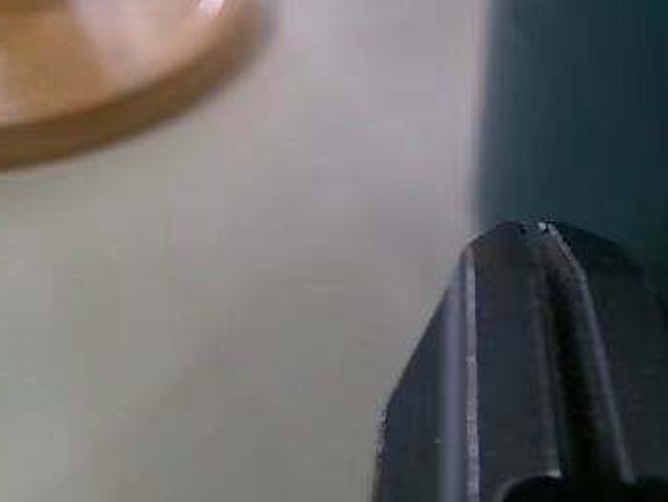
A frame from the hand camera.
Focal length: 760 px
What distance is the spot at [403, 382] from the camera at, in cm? 6.9
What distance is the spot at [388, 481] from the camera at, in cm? 6.2
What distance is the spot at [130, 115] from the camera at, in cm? 19.1
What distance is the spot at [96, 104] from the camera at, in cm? 18.5
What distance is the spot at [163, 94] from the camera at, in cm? 19.4
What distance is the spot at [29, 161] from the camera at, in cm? 18.5
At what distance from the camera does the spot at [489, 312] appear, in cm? 7.0
